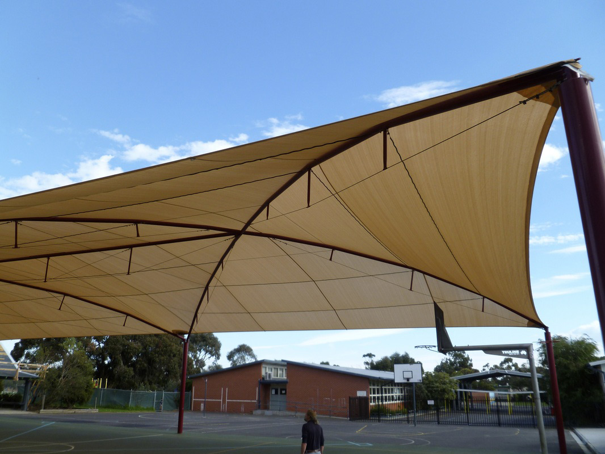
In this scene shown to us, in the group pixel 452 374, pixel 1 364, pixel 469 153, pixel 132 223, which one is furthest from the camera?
pixel 452 374

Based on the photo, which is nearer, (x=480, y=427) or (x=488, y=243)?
(x=488, y=243)

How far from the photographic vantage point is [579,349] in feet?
91.6

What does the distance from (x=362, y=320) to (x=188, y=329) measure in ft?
25.1

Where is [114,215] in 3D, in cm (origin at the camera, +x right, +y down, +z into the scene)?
(-397, -25, 977)

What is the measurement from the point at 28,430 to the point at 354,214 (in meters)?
18.1

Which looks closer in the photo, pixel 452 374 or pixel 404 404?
pixel 404 404

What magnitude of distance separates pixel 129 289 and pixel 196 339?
61.1m

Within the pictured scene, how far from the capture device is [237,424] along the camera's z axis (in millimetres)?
28219

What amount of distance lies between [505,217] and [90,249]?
10.8 m

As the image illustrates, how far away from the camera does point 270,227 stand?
38.8 feet

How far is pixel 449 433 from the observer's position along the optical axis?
912 inches

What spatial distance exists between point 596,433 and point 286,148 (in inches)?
904

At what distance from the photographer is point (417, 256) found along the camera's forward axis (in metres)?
11.4

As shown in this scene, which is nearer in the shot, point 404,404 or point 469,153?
point 469,153

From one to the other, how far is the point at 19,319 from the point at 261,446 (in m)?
13.7

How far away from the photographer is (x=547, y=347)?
1177cm

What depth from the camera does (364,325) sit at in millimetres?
17281

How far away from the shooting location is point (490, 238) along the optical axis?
8711 millimetres

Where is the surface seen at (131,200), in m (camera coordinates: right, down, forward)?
(-3.06, -0.48, 8.27)

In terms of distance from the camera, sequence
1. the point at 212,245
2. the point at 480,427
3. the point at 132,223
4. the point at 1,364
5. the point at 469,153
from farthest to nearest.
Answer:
the point at 1,364
the point at 480,427
the point at 212,245
the point at 132,223
the point at 469,153

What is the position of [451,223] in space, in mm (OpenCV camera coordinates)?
(2772, -58, 8602)

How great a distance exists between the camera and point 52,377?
39438 millimetres
